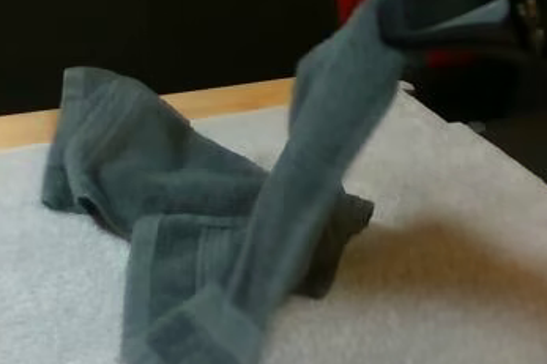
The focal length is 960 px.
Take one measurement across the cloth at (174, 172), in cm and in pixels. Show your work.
Real size ≈ 25.1 cm
Edges: (54, 146), (368, 215)
Apparent size = sqrt((368 - 54)^2 + (215 - 146)^2) = 321 px
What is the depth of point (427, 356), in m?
0.651
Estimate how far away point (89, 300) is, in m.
0.633
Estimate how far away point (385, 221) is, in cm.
78.4
